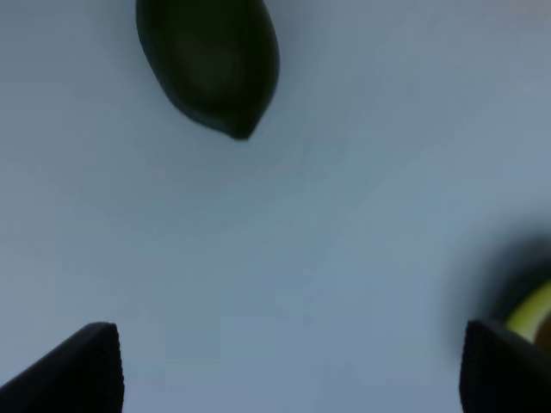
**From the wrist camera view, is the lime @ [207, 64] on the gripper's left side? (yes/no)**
yes

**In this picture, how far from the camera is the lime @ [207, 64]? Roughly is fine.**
about 0.23 metres

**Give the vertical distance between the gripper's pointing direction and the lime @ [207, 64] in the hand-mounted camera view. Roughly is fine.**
0.05 metres up

